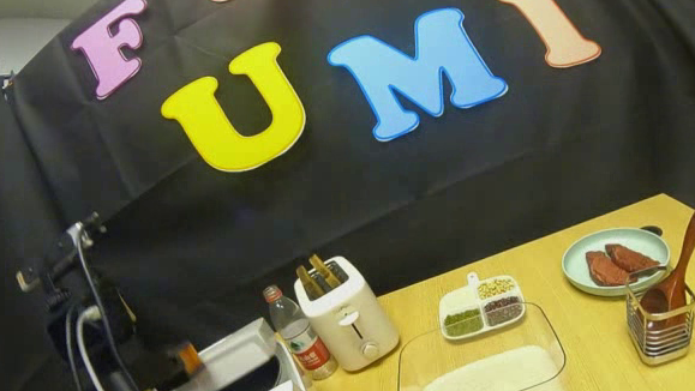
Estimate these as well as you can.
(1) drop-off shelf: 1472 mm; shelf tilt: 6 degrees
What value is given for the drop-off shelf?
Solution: 1472 mm
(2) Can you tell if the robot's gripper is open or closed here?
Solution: No, the gripper's jaws aren't clear enough in this view to tell.
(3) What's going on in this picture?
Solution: A wooden table holds kitchen items and food, including a toaster with bread in it, a bottle, a divided dish and a plate of meat, in front of a black cloth with big colorful letters.
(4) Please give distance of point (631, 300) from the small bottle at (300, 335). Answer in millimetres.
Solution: About 547 mm
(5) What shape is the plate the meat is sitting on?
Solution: The plate is round.
